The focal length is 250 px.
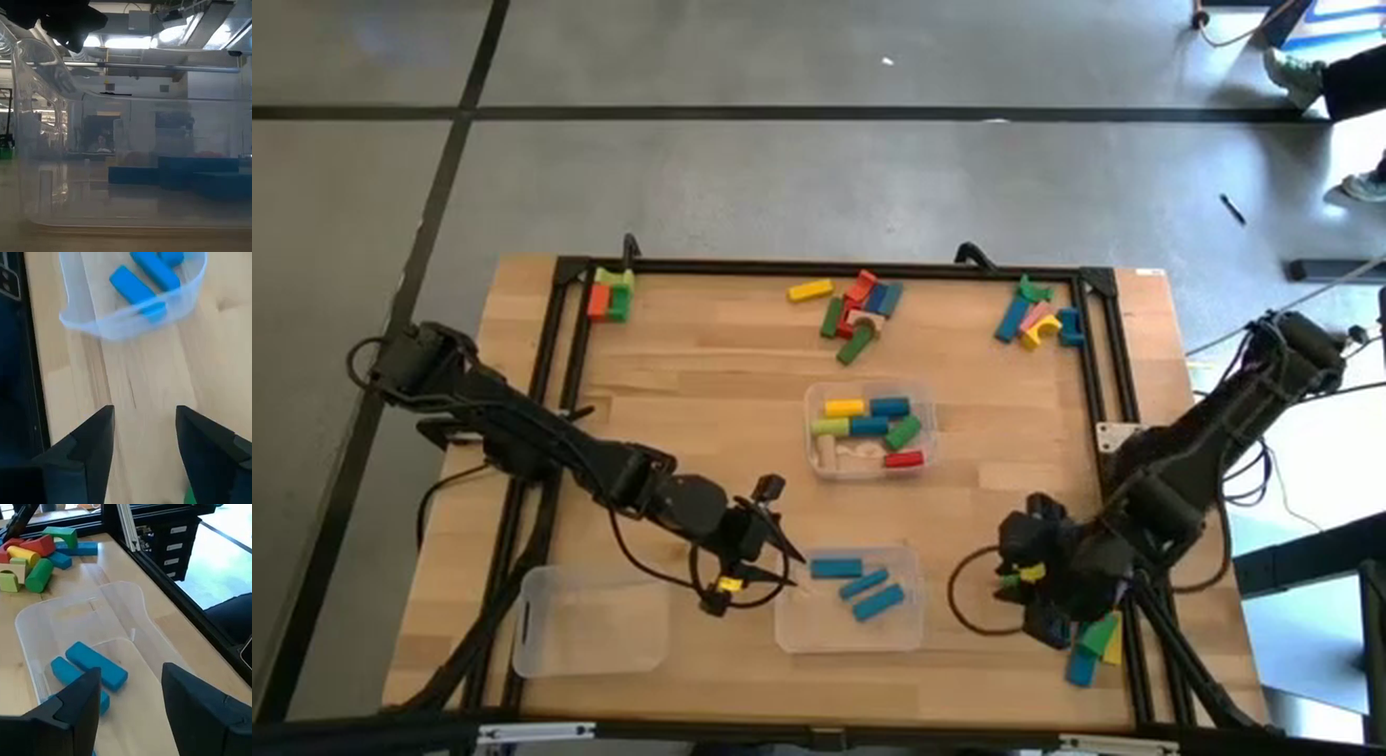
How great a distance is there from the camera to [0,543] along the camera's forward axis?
0.453m

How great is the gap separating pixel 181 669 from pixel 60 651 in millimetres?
236

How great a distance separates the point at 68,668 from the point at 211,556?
1972 mm

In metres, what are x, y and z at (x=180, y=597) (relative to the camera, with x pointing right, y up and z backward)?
(0.083, 0.050, -0.392)

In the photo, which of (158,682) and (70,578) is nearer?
(158,682)

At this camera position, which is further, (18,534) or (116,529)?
(116,529)

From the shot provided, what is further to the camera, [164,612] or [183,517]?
[183,517]

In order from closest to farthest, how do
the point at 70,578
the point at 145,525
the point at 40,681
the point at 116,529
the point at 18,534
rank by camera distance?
the point at 40,681, the point at 70,578, the point at 18,534, the point at 116,529, the point at 145,525

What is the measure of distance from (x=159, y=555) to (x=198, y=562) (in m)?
1.371

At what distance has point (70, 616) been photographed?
0.358 meters

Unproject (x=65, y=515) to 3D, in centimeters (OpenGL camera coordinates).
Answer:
(-14.8, 27.8, -58.8)

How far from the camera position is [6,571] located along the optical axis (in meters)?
0.385

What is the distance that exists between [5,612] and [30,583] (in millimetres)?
60

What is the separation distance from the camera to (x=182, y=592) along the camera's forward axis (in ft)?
1.317

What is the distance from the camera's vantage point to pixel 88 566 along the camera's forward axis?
1.498 ft

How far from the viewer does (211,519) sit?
2.514m

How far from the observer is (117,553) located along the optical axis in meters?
0.492

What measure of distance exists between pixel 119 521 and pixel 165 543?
0.157 meters

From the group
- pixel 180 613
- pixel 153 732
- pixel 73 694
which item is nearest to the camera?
pixel 73 694

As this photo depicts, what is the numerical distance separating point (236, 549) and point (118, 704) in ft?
7.071

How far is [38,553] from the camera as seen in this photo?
43.5 centimetres

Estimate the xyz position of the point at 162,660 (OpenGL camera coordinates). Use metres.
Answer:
(0.044, -0.037, -0.311)

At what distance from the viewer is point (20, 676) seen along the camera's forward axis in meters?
0.281
